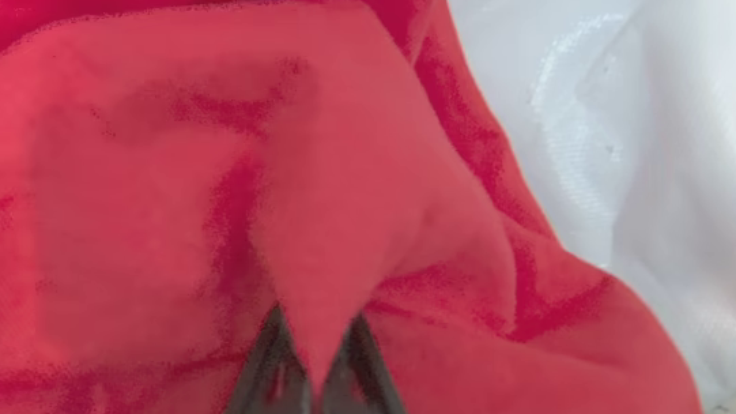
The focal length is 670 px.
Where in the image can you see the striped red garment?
[38, 157]

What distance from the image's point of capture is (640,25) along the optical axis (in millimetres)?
198

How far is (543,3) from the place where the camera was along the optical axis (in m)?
0.20

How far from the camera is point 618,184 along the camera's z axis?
19.7cm

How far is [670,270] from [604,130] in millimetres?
44

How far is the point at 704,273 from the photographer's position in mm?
193

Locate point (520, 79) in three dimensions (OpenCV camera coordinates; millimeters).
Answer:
(43, -36, 198)

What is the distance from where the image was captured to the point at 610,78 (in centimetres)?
19.7

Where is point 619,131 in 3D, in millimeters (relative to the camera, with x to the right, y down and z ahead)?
(70, -21, 196)

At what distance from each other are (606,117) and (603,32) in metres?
0.02

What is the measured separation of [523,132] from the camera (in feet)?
0.64

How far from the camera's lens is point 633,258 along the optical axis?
0.639 feet

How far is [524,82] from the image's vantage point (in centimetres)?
19.8
